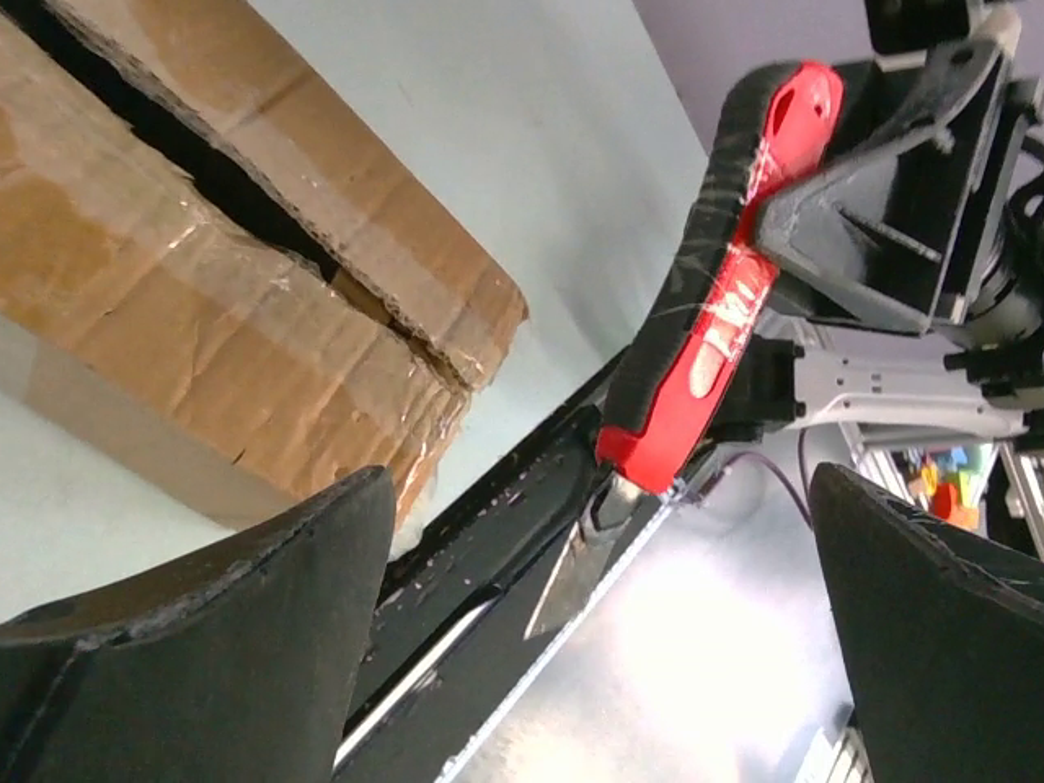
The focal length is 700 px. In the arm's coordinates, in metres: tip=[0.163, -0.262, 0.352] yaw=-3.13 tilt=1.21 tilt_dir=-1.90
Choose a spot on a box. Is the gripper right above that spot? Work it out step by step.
Box: at (163, 335)
Where the gripper would land: (208, 512)
Offset right in the picture ≈ -0.062 m
Offset up in the picture ≈ 0.049 m
Picture right, in the arm's axes = (cos(yaw), sin(yaw)) = (cos(-3.13), sin(-3.13)) = (-1.000, -0.012)
Picture up, in the arm's axes = (-sin(yaw), cos(yaw)) = (0.012, -1.000)
Move = offset right · picture right + offset up · picture up = -0.062 · (-1.000, -0.012) + 0.049 · (0.012, -1.000) = (0.063, -0.048) m
Target = tip + move = (0.163, -0.262) + (0.063, -0.048) = (0.226, -0.310) m
Length of the move = √(0.063² + (-0.048)²) = 0.079 m
Lined up (within 0.02 m)? 0.079 ≥ 0.02, so no
